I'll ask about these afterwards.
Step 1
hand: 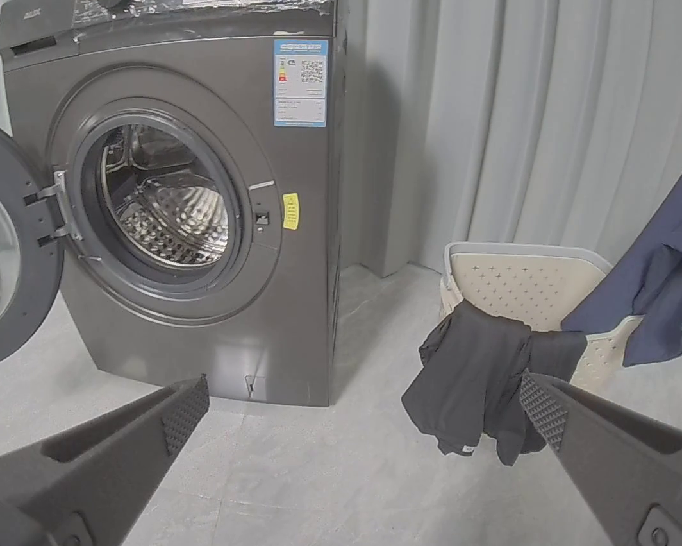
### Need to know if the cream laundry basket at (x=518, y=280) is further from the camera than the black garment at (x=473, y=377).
yes

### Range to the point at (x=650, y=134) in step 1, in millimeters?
887 mm

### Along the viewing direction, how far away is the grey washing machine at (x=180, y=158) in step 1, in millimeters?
742 mm

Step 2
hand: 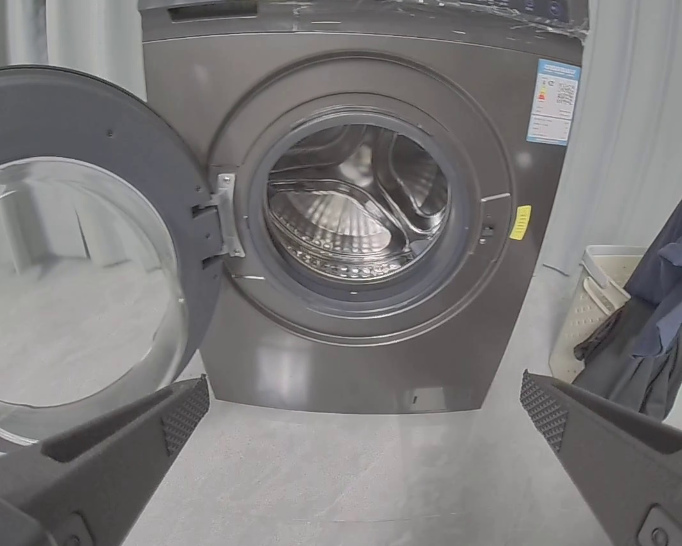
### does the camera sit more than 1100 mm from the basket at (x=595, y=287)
no

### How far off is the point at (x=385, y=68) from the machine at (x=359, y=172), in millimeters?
376 mm

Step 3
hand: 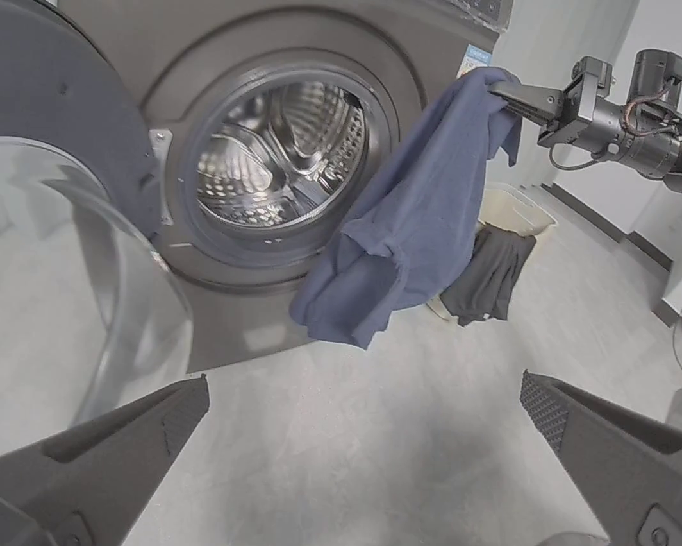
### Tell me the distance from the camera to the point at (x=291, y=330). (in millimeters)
737 mm

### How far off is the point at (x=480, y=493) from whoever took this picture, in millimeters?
645 mm

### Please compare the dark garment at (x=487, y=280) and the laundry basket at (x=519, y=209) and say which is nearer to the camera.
the dark garment

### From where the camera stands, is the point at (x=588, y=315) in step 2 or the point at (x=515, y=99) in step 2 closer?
the point at (x=515, y=99) in step 2

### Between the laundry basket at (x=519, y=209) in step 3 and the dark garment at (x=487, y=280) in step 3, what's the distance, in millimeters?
418 mm

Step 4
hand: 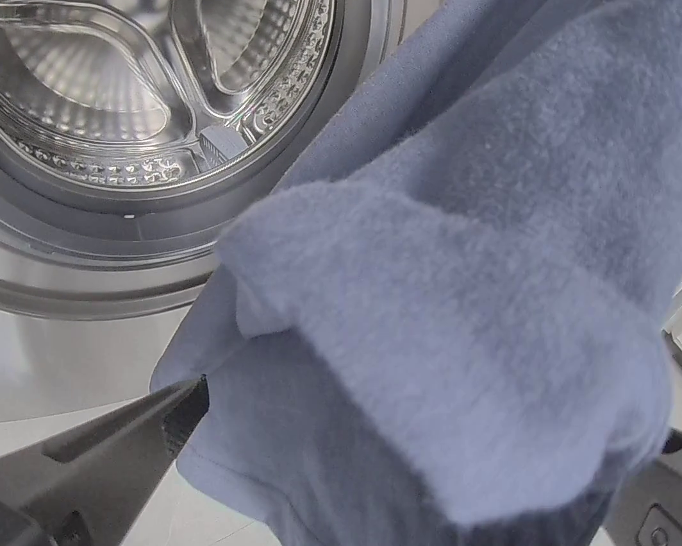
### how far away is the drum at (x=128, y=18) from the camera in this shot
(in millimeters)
308 mm

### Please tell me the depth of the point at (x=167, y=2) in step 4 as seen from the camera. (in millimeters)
316 mm

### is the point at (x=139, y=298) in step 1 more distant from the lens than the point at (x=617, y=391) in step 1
no

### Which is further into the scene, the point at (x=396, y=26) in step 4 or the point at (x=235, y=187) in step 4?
the point at (x=235, y=187) in step 4

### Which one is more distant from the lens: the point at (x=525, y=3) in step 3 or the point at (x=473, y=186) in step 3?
the point at (x=525, y=3) in step 3

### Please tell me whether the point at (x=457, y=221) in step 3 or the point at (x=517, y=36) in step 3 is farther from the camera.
the point at (x=517, y=36) in step 3

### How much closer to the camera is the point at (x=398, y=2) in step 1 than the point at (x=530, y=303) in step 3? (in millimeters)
489 mm

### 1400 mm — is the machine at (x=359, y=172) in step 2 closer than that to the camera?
yes

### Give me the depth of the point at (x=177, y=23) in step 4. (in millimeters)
347 mm

